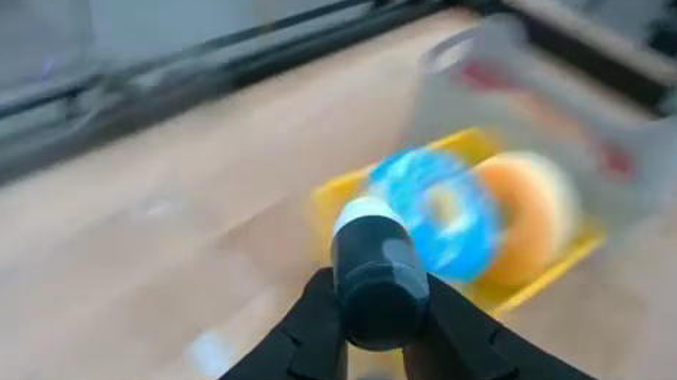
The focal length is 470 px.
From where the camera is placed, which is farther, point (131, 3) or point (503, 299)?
point (131, 3)

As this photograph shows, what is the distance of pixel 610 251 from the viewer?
372 millimetres

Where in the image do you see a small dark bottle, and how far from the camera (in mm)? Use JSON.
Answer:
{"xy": [376, 284], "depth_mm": 82}

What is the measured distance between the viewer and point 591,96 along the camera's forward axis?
1.791 feet

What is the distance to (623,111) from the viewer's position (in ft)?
1.77

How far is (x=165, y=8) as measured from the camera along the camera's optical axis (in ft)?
6.75

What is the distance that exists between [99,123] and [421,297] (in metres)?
0.30

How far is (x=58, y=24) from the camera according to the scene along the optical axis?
1.80 metres

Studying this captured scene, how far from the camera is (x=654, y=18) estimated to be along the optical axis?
307.2 cm

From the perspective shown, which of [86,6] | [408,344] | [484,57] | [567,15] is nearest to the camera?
[408,344]

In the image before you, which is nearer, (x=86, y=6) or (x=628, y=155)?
(x=628, y=155)

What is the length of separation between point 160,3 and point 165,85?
6.463ft

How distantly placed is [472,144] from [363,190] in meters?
0.12

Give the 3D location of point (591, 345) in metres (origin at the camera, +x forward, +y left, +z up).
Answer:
(0.306, -0.164, -0.101)

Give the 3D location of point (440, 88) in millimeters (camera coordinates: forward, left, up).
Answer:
(348, -74, 74)

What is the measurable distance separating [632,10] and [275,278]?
359.8 centimetres

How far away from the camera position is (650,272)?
1.198ft

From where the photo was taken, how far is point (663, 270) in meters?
0.37

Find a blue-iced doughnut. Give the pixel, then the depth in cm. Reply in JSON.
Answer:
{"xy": [441, 214], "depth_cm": 25.9}
